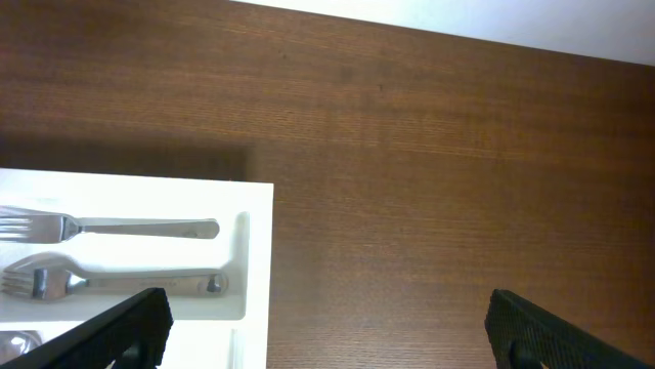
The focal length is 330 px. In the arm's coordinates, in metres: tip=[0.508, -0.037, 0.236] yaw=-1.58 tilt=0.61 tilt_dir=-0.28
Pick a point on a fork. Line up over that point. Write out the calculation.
Fork: pixel (44, 227)
Spot straight below the gripper: (281, 255)
Gap right in the image ≈ -0.212 m
Gap up in the image ≈ 0.026 m
Image right, in the arm's axes = (cos(yaw), sin(yaw)) = (cos(-1.58), sin(-1.58)) = (-0.009, -1.000)
Image up, in the arm's axes = (-sin(yaw), cos(yaw)) = (1.000, -0.009)
Move = gap right · image right + gap up · image up = -0.212 · (-0.009, -1.000) + 0.026 · (1.000, -0.009) = (0.028, 0.212) m
New position = tip + move = (0.508, -0.037) + (0.028, 0.212) = (0.536, 0.175) m
Length of the move = √(0.028² + 0.212²) = 0.214 m
Lined up before the move (within 0.02 m)? 0.214 ≥ 0.02, so no
